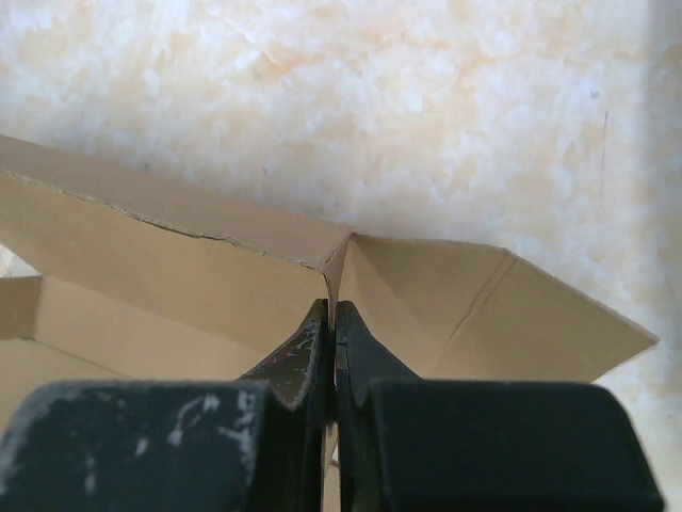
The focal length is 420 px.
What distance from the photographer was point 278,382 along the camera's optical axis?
0.079 metres

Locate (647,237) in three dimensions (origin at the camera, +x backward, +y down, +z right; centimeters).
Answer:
(-30.1, -1.6, 22.3)

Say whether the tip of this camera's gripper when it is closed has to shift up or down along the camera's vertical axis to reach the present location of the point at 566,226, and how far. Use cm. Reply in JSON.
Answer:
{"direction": "up", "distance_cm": 4.4}

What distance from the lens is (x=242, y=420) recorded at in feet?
0.104

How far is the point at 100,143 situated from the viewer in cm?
36.5

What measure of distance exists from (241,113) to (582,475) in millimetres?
363

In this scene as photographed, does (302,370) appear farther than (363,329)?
No

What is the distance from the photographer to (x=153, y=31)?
0.367 meters

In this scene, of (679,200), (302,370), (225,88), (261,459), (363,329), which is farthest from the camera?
(225,88)

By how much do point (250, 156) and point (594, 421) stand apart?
342 mm

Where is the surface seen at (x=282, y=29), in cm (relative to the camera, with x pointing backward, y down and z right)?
(-35.1, -19.5, -4.9)

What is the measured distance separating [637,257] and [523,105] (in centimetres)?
14.1

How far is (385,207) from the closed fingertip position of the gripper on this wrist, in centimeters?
19.2

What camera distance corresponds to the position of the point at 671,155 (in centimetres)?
30.3

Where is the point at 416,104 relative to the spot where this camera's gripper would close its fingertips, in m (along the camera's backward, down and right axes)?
(-0.182, -0.144, 0.063)

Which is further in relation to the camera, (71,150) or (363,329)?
(71,150)

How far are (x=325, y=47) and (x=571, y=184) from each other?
22.3 cm

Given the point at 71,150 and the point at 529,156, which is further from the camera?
the point at 71,150

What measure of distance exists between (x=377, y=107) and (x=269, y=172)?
0.336 feet

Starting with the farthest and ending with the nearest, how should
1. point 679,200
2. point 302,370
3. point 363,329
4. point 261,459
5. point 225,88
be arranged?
point 225,88, point 679,200, point 363,329, point 302,370, point 261,459

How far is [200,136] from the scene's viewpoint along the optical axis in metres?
0.353

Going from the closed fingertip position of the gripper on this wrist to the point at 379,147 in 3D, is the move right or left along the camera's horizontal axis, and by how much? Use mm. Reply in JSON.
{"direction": "right", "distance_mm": 35}

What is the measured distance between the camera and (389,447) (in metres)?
0.032

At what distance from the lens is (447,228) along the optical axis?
318mm

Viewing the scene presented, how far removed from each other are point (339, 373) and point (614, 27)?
370mm

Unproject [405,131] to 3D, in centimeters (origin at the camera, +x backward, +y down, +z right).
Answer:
(-33.0, -10.1, 5.1)

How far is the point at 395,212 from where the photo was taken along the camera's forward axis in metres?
0.326
